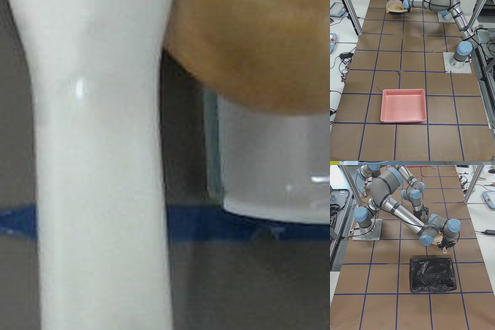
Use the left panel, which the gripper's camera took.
how far away is point (249, 85) from the camera in this shot
I need it in cm. 17.4 cm
Find the depth of point (113, 206). I need it in cm. 14.0 cm
Which one is more distant from the lens: point (317, 149) or point (86, 85)? point (317, 149)
Which one's nearer, point (310, 228) or the brush handle at (91, 204)? the brush handle at (91, 204)
What distance separates point (61, 117) from the camera, in cm? 14.3 cm
